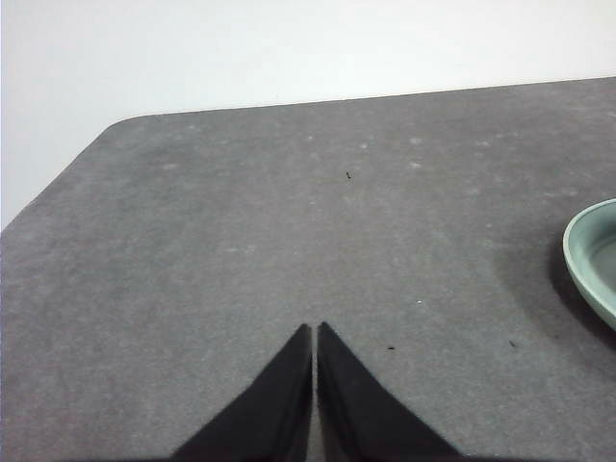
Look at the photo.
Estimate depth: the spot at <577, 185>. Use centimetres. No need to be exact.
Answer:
42
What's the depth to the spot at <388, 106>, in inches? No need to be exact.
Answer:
26
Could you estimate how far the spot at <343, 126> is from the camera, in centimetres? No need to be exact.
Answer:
60
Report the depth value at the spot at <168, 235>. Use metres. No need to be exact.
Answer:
0.39
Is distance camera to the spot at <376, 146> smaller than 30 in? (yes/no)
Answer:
Yes
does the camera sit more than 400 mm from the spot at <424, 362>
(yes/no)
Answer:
No
